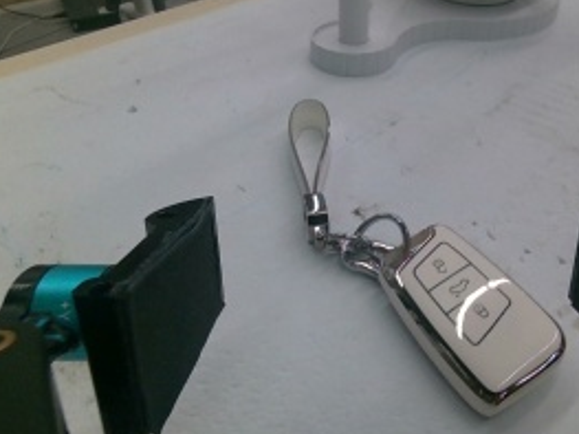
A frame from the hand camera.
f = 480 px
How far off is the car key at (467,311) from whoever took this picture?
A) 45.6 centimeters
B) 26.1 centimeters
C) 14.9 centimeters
C
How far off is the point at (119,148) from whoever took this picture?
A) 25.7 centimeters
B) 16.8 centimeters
A
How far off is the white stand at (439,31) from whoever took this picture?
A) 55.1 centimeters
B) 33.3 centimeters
B
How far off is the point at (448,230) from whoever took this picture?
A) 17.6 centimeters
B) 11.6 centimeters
A
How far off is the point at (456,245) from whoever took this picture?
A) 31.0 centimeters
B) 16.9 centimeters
B
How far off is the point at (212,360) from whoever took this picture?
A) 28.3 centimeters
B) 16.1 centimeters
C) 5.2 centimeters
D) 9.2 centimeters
B
